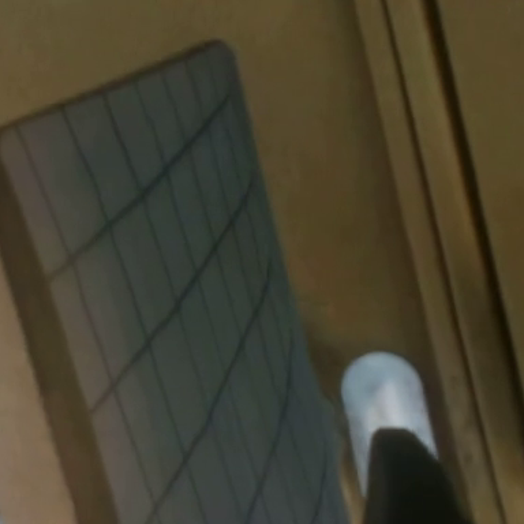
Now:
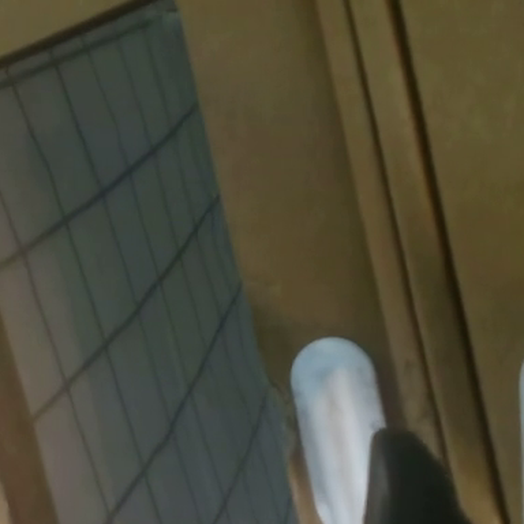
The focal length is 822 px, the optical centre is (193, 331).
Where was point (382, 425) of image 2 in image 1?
[428, 432]
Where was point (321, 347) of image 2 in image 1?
[370, 361]
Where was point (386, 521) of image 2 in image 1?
on the gripper
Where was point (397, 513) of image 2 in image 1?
on the gripper
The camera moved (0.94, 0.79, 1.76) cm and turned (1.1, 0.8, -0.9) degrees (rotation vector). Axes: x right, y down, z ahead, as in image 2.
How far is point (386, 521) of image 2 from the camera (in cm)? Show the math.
Match in image 1: it moves with the camera, so can't triangulate
Depth ~ 10.2 cm
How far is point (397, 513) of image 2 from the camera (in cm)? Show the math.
Match in image 1: it moves with the camera, so can't triangulate
Depth ~ 9.0 cm
